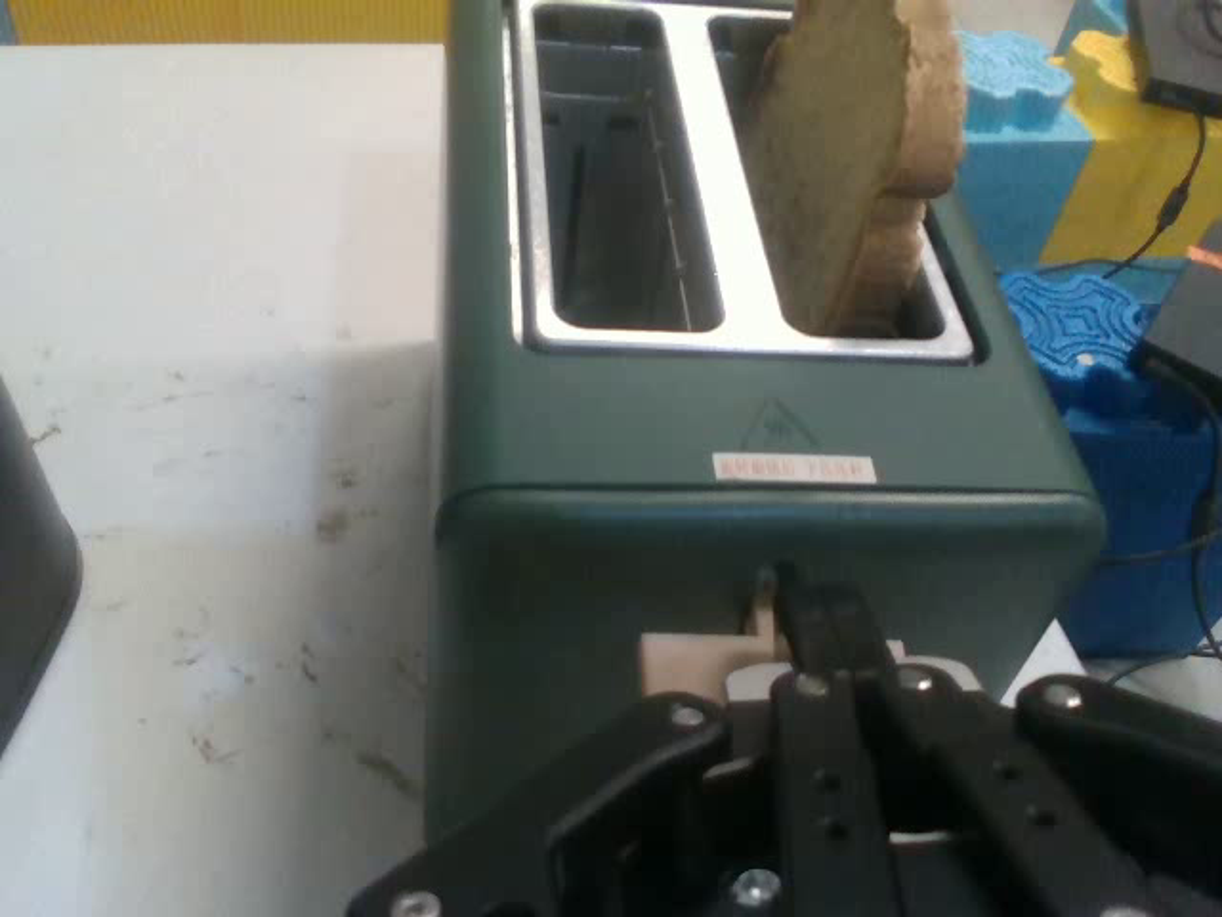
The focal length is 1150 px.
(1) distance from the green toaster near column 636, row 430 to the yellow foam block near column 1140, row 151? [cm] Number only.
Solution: 105.3
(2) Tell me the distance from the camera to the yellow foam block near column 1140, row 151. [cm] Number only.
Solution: 110.2
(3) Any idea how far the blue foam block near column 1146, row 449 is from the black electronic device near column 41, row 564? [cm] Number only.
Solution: 74.9
